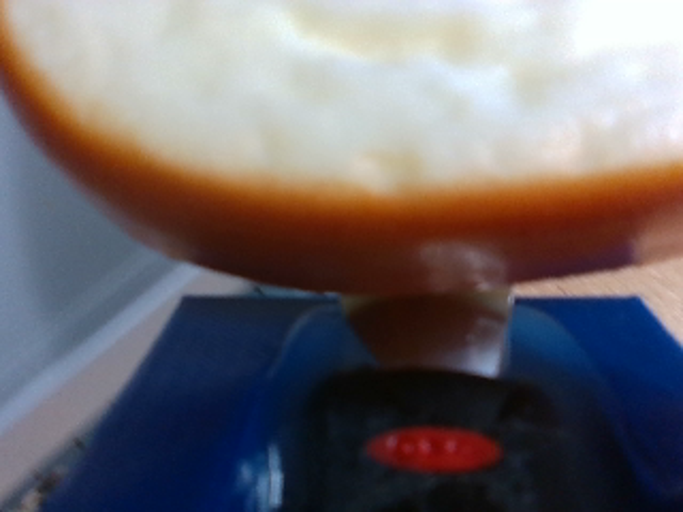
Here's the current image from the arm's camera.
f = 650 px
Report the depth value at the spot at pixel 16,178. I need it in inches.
I'd estimate 6.5in.
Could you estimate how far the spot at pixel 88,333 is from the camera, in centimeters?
That's 15.5cm.
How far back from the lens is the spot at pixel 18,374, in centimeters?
Looks like 15.1cm.
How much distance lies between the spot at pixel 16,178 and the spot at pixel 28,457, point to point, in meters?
About 0.069m.
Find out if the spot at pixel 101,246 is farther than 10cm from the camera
yep
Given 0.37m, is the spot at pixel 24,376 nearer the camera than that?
yep
